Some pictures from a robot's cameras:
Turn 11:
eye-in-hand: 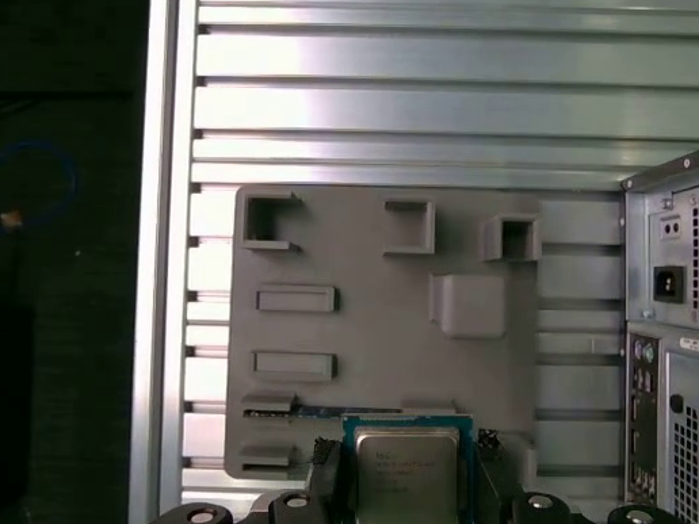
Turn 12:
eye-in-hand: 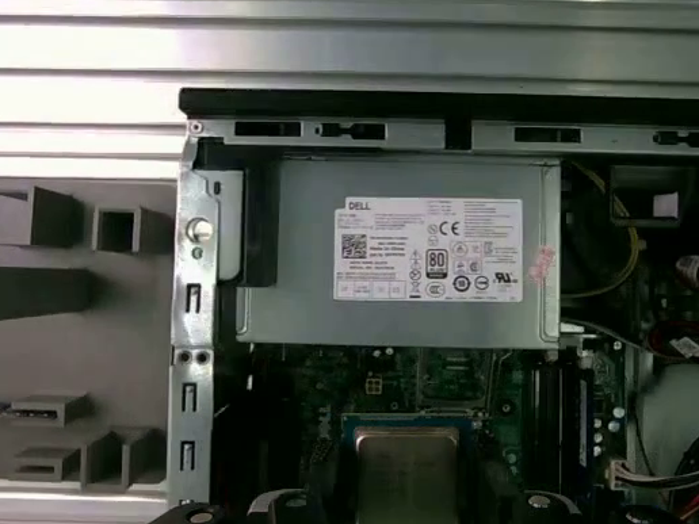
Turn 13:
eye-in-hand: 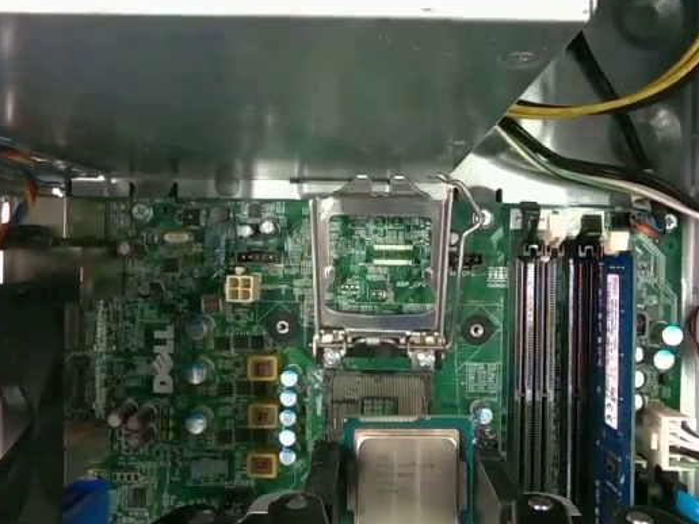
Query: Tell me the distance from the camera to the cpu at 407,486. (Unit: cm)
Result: The camera is 14.9 centimetres from the cpu at 407,486.
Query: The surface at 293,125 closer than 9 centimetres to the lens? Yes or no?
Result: No.
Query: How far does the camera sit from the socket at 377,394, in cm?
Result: I'd estimate 20.6 centimetres.
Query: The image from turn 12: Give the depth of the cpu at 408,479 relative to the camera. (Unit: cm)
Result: Depth: 14.7 centimetres.
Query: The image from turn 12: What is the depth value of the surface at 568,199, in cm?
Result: I'd estimate 36.7 centimetres.
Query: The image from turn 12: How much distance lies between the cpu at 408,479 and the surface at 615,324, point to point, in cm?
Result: Estimated: 26.3 centimetres.
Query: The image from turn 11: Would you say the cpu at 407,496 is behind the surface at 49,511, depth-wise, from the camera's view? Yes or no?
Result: No.
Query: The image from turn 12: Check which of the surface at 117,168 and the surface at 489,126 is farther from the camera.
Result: I'd go with the surface at 117,168.
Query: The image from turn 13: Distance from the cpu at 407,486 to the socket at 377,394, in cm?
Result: Roughly 5.9 centimetres in a straight line.
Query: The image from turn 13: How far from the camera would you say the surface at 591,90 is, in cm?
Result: The surface at 591,90 sits about 21.3 centimetres away.
